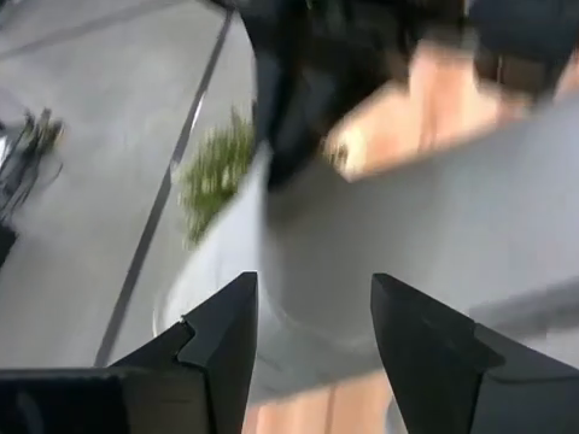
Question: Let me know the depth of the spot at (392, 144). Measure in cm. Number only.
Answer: 57.3

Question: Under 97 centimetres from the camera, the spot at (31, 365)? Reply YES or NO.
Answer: NO

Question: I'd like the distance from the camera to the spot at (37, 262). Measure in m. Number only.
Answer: 2.228

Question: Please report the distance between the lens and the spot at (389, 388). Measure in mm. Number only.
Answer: 417

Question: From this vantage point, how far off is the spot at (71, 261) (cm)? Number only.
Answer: 212.6

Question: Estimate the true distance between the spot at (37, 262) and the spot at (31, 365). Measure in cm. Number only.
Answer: 62.9

